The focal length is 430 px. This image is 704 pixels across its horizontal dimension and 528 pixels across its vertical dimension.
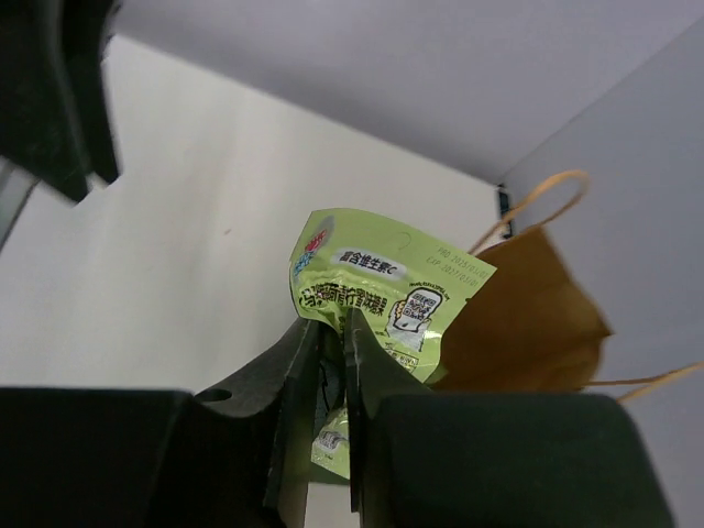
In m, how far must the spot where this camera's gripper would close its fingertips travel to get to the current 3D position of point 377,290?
0.02

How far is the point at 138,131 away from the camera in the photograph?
1.784 feet

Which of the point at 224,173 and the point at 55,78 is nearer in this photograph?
the point at 55,78

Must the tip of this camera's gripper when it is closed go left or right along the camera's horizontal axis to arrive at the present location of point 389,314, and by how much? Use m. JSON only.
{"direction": "right", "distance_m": 0.020}

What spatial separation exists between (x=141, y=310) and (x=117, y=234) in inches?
3.70

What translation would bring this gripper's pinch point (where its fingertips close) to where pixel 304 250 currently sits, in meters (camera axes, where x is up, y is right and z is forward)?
(0.024, -0.012, 0.012)

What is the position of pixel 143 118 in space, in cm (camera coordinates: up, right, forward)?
(19.8, -27.1, 55.5)

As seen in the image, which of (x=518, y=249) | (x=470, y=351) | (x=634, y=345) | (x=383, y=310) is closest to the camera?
(x=383, y=310)

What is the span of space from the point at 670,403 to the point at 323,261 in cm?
53.4

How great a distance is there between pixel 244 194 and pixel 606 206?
1.723 feet

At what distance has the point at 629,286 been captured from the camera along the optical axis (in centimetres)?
57.5

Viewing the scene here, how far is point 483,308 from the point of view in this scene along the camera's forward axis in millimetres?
459

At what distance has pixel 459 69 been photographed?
648 millimetres

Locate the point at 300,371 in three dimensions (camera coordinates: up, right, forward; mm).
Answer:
(-22, -11, 94)

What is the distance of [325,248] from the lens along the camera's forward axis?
158mm

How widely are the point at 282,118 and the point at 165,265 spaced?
301 mm

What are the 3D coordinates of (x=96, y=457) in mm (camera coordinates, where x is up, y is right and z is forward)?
(-13, -19, 31)

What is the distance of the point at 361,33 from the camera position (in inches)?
23.99

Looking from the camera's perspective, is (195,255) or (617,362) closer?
(195,255)

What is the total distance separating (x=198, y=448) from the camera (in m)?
0.04

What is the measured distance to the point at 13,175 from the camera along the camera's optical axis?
460 mm

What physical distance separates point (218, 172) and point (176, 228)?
0.338 feet

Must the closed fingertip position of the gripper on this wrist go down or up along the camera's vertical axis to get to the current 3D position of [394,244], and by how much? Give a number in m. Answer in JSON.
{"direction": "up", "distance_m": 0.026}

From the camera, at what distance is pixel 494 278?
0.43 metres

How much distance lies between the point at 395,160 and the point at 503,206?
0.769ft

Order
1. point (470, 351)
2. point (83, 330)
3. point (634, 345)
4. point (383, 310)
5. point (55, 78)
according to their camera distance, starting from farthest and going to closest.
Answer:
point (634, 345) → point (470, 351) → point (83, 330) → point (55, 78) → point (383, 310)

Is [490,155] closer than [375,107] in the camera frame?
No
